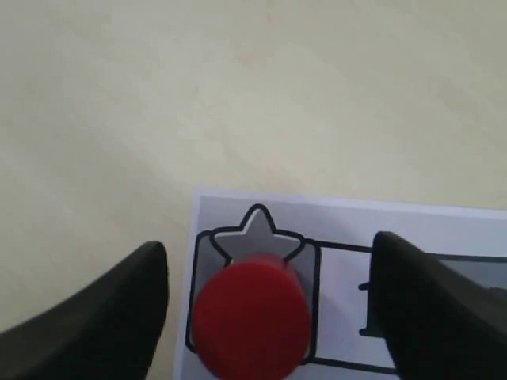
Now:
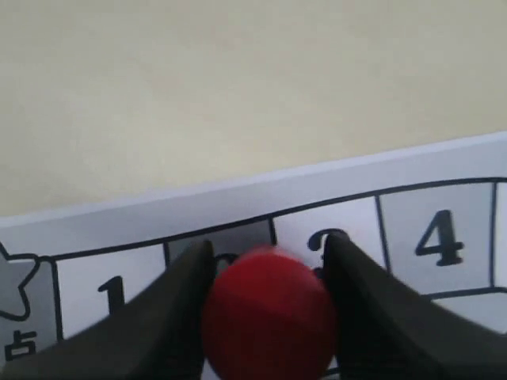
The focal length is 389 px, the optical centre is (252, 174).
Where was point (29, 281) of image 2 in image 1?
[293, 257]
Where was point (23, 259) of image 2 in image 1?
[289, 236]
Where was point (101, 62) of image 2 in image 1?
[398, 60]
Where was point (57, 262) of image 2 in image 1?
[321, 248]
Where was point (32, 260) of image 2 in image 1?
[298, 240]
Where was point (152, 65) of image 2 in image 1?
[451, 72]
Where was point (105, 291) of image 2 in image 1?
[365, 289]
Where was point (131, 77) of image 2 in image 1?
[426, 81]
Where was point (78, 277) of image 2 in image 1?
[340, 268]
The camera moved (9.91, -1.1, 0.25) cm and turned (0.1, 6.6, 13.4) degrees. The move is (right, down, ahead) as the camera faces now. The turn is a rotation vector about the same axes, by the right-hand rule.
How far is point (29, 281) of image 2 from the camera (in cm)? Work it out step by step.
Match in image 1: (293, 257)
Lens distortion: small
Corrected for the turn = (293, 257) rotated by (-0.1, -6.6, -13.4) degrees = (266, 251)
Disparity in x = 266 − 29 = 237 px
Pixels from centre = 266 − 252 = 14 px
Depth = (focal length × move right − pixels from centre × move ahead) / disparity = (389 × 9.91 − 14 × 0.25) / 237 = (3854.99 − 3.5) / 237 = 3851.49 / 237 = 16.3 cm
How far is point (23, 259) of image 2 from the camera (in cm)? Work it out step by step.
Match in image 1: (289, 236)
Lens distortion: small
Corrected for the turn = (289, 236) rotated by (-0.1, -6.6, -13.4) degrees = (258, 231)
Disparity in x = 258 − 23 = 235 px
Pixels from centre = 258 − 252 = 6 px
Depth = (focal length × move right − pixels from centre × move ahead) / disparity = (389 × 9.91 − 6 × 0.25) / 235 = (3854.99 − 1.5) / 235 = 3853.49 / 235 = 16.4 cm
